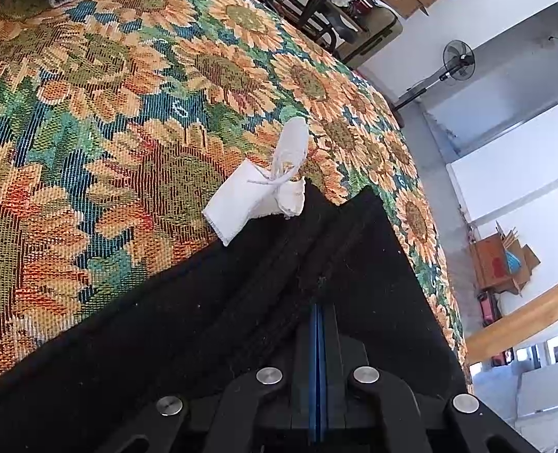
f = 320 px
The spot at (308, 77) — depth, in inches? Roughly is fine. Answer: 10 inches
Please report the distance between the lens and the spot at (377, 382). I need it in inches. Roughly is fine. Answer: 3 inches
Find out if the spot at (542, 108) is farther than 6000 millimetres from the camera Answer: No
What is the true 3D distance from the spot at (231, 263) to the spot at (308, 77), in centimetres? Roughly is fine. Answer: 19 centimetres
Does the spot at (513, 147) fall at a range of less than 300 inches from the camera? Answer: Yes
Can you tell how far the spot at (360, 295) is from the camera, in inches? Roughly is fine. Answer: 6 inches
